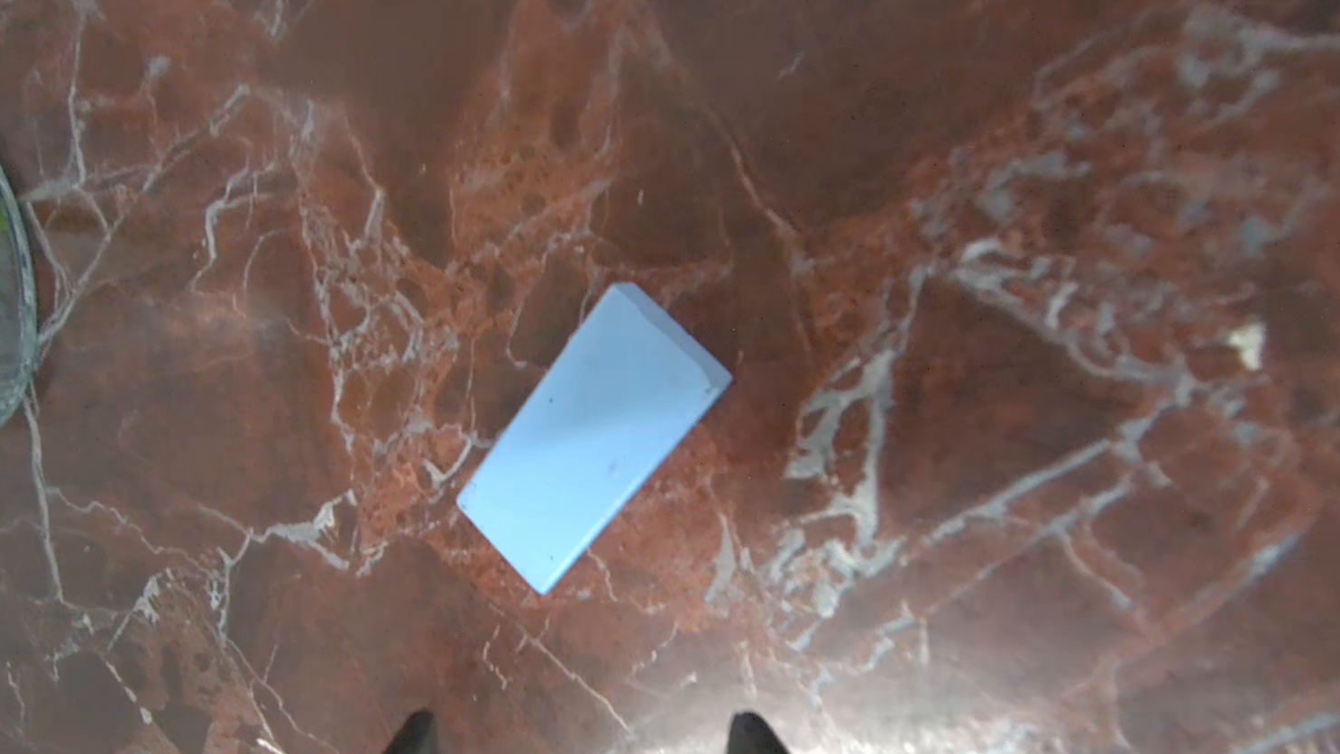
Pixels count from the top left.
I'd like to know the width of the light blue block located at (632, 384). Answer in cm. 2.9 centimeters.
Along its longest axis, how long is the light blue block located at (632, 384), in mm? 62 millimeters.
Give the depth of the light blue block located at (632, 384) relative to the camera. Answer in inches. 4.7 inches.
